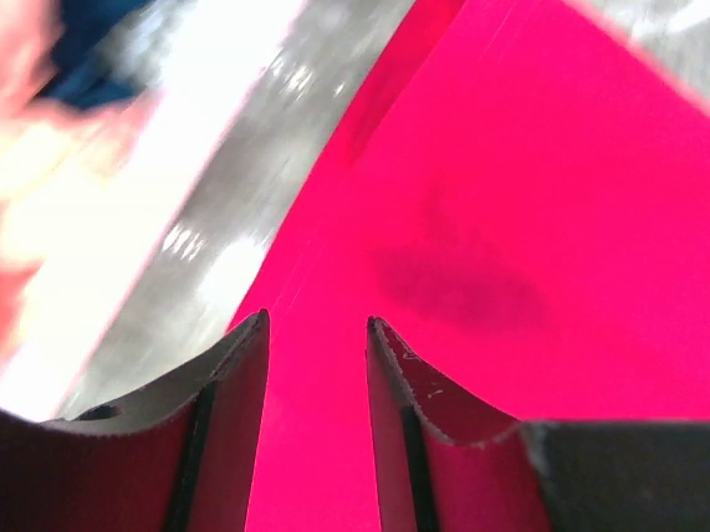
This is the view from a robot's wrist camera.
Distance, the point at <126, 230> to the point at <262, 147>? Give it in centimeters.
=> 6.8 centimeters
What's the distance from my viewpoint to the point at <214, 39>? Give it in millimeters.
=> 179 millimeters
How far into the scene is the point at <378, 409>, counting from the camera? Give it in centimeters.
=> 10.9 centimeters
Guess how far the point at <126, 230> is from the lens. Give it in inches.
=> 7.9 inches
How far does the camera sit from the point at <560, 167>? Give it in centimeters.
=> 18.1 centimeters
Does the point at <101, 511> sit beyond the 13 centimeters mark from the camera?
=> No
